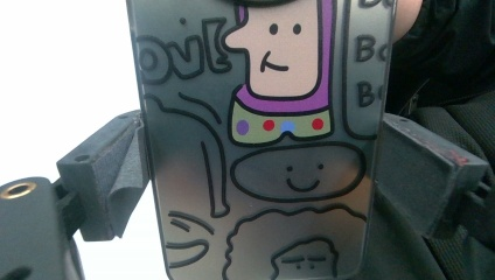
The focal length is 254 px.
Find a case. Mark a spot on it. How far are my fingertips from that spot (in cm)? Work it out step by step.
Where the fingertips would meet: pixel (258, 129), depth ≈ 10.8 cm
Case: pixel (257, 117), depth ≈ 7.9 cm
Ahead = object depth − fingertip depth = 7.9 − 10.8 = -2.9 cm
Right of the fingertips ≈ -0.2 cm
Down from the fingertips ≈ -0.3 cm
Distance = √(ahead² + right² + down²) = √((-2.9)² + (-0.2)² + (-0.3)²) = 2.9 cm
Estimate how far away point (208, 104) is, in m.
0.078
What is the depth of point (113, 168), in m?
0.070
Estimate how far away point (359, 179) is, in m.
0.086
